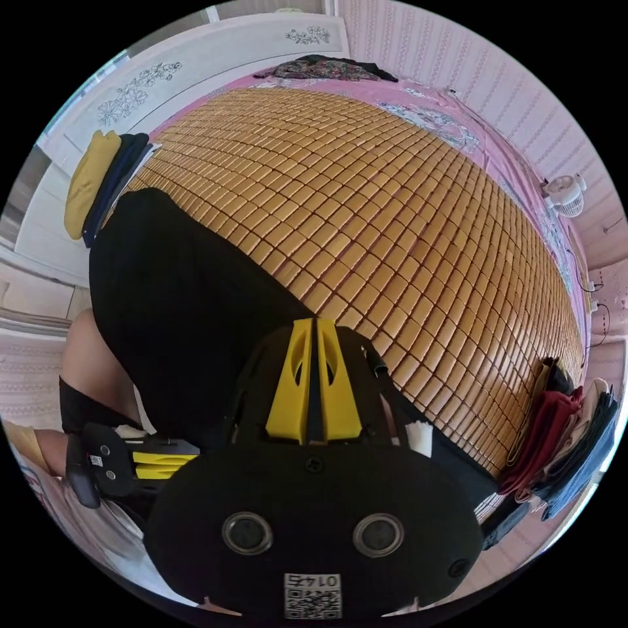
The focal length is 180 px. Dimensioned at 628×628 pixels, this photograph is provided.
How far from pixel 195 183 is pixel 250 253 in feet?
0.80

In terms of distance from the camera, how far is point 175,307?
216 mm

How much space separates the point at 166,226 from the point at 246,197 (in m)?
0.15

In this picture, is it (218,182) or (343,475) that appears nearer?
(343,475)

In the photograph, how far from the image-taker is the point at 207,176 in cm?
26.9

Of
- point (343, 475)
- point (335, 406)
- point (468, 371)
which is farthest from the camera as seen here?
point (468, 371)

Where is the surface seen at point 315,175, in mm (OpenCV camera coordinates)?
(-1, -253, 265)

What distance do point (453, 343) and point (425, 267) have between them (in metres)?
0.12

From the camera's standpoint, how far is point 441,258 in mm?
245

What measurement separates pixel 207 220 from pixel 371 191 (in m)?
0.28

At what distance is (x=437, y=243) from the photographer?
0.25 m

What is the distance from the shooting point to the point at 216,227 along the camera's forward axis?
24.8cm

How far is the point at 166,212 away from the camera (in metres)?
0.23

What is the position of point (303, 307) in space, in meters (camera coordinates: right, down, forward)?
(-0.015, -0.015, 0.227)

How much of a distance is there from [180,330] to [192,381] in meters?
0.07

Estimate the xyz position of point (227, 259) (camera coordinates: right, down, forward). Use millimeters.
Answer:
(-121, -82, 225)

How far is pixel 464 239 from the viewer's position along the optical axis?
24.6 centimetres

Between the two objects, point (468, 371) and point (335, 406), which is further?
point (468, 371)

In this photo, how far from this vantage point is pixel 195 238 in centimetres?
22.4

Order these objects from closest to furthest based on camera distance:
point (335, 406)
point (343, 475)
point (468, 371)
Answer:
point (343, 475), point (335, 406), point (468, 371)

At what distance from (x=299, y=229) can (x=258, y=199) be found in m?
0.10

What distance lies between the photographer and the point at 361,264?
0.24 metres

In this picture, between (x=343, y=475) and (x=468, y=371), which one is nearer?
(x=343, y=475)
